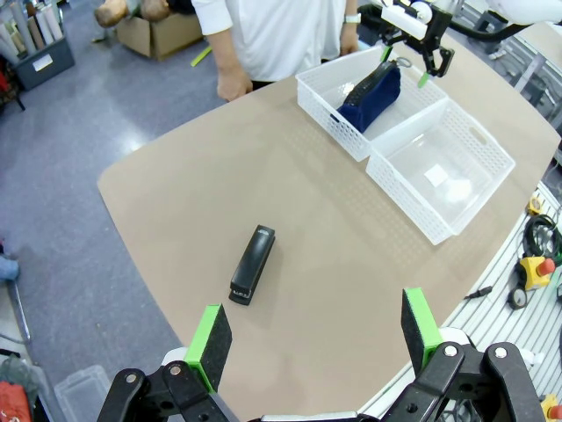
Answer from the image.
Input: Looking at this photo, would you say the surface at 155,178 is nearer to the camera than the surface at 381,306?
Output: No
Input: How far would I have to move to get from the surface at 113,74 to the surface at 95,239 in a straight line? Reply in plain English.
Output: The surface at 95,239 lies at a distance from the surface at 113,74 of about 138.6 centimetres.
Input: How far off is the surface at 233,92 from whoever took this picture? Reply in plain English.
Output: The camera is separated from the surface at 233,92 by 80.7 centimetres.
Input: Find the depth of the surface at 226,268. Reply in plain English.
Output: The surface at 226,268 has a depth from the camera of 48.8 centimetres.
Input: Could you estimate how far the surface at 113,74 is from the camera? Reply in plain English.
Output: The surface at 113,74 sits 203.0 centimetres from the camera.
Input: Guess how far the surface at 84,239 is from the lens. Reply in plain English.
Output: The camera sees the surface at 84,239 at a depth of 142.1 centimetres.
Input: Q: distance between the surface at 381,306 and the surface at 233,92? Reply in plain English.
Output: The 3D distance between the surface at 381,306 and the surface at 233,92 comes to 64.6 centimetres.
